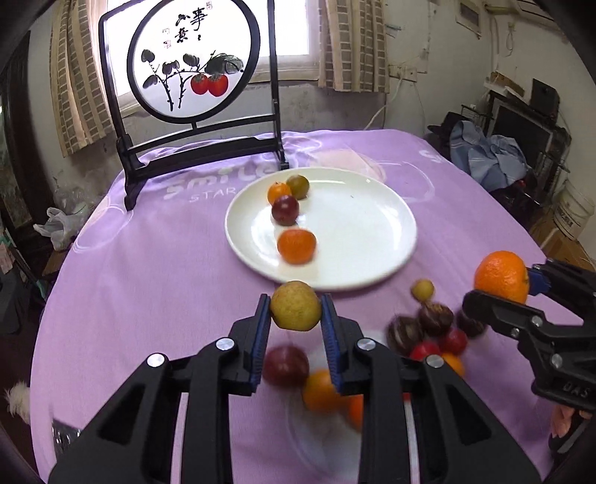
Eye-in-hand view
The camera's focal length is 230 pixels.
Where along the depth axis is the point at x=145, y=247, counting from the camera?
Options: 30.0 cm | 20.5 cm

30.0 cm

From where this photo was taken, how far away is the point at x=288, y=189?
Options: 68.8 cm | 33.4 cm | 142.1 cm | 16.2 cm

33.4 cm

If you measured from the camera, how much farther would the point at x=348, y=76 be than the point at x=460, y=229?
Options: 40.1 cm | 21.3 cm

40.1 cm

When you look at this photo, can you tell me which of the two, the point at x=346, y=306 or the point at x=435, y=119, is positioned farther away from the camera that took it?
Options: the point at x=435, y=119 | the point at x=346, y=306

the point at x=435, y=119

